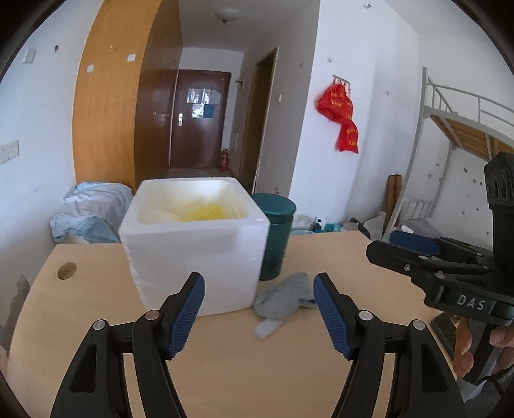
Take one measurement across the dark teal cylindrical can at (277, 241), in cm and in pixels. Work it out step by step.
Physical size ≈ 15.4 cm
Edge pixels: (273, 193), (280, 271)
Size in pixels = √((280 − 273)² + (271 − 193)²) = 78 px
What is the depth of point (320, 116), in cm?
140.9
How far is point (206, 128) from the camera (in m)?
3.501
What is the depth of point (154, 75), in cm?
126.6
